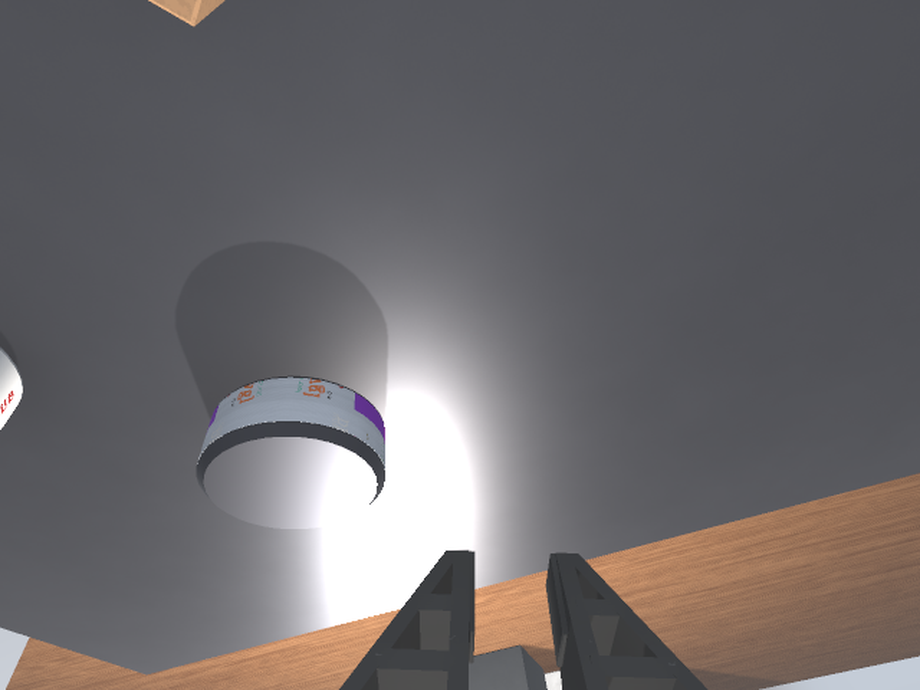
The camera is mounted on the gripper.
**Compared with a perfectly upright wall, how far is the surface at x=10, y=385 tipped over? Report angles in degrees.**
0

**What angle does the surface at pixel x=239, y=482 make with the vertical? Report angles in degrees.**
90

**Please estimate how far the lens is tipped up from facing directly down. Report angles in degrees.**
43

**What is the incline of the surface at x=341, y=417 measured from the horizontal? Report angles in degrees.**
90

